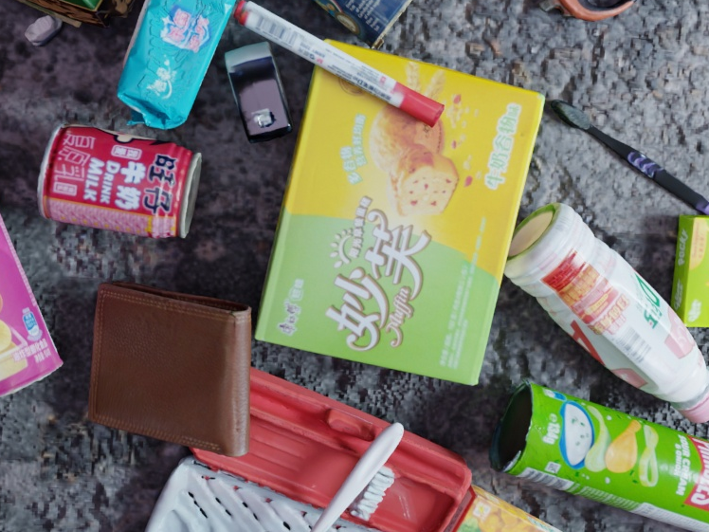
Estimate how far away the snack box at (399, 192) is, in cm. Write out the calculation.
Opposite edges: (439, 65), (367, 365)
Actual size ≈ 21.5 cm
Size in the image = √((439 − 367)² + (365 − 65)²) = 309 px
Focal length ≈ 870 px
Distance from the camera = focal length × actual size ÷ size in the image = 870 × 21.5 ÷ 309 = 60.5 cm
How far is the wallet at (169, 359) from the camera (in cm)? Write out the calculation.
Opposite edges: (169, 291), (169, 442)
Actual size ≈ 10.2 cm
Size in the image = 442 − 291 = 151 px
Distance from the camera = focal length × actual size ÷ size in the image = 870 × 10.2 ÷ 151 = 58.8 cm
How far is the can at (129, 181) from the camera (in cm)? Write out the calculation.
Opposite edges: (39, 168), (196, 196)
Actual size ≈ 10.7 cm
Size in the image = √((196 − 39)² + (196 − 168)²) = 159 px
Distance from the camera = focal length × actual size ÷ size in the image = 870 × 10.7 ÷ 159 = 58.5 cm
